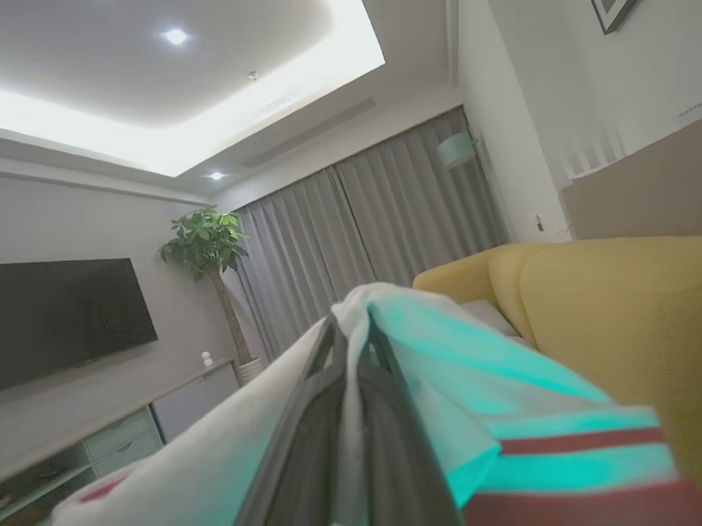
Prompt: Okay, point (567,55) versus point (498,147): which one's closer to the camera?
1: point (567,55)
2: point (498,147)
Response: 1

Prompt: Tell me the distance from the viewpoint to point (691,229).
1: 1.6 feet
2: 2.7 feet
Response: 2

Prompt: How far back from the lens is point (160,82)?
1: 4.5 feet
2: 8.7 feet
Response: 2

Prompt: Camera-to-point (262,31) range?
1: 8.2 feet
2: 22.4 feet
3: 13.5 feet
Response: 1

